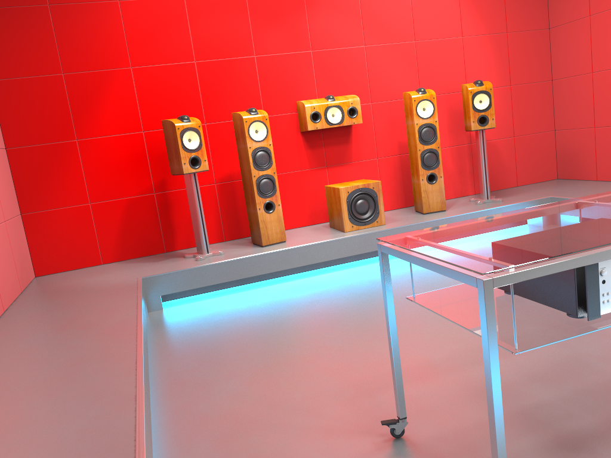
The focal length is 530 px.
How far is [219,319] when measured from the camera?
10.8ft

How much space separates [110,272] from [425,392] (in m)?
2.69

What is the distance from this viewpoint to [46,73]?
156 inches

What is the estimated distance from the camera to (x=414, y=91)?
14.5 ft

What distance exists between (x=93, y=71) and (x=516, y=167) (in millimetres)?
4003

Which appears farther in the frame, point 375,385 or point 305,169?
point 305,169

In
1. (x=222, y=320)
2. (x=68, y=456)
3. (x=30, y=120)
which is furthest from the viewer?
(x=30, y=120)

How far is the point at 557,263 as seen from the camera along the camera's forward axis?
122cm

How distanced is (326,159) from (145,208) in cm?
160

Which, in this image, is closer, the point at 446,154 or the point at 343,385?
the point at 343,385

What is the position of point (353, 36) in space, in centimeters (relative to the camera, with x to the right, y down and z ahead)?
(42, -169, 465)

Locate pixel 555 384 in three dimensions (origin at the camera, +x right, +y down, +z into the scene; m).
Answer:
(0.94, 0.58, 1.99)

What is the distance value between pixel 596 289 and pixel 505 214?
506mm

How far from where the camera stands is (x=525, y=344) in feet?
4.14

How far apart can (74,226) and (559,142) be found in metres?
4.64

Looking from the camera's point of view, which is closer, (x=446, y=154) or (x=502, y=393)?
(x=502, y=393)

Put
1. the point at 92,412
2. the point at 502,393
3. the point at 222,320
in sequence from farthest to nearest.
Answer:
1. the point at 222,320
2. the point at 502,393
3. the point at 92,412

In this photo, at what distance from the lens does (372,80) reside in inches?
187

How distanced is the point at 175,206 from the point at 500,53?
3.40 m

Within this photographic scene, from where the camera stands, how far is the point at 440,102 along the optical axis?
16.3ft

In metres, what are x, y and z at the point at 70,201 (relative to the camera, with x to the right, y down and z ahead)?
(-1.83, -0.22, 4.13)

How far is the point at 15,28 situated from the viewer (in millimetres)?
3878

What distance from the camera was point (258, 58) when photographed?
174 inches
